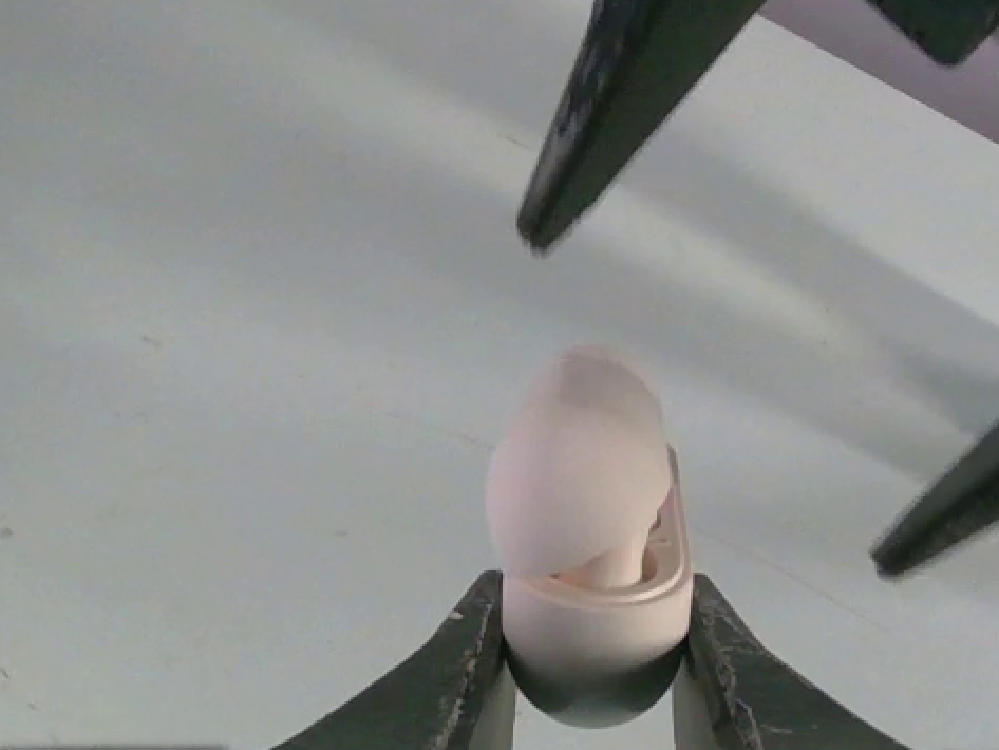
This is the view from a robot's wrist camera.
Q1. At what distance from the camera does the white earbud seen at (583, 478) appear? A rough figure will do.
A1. 4 inches

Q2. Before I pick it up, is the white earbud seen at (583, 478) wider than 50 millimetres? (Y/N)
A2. N

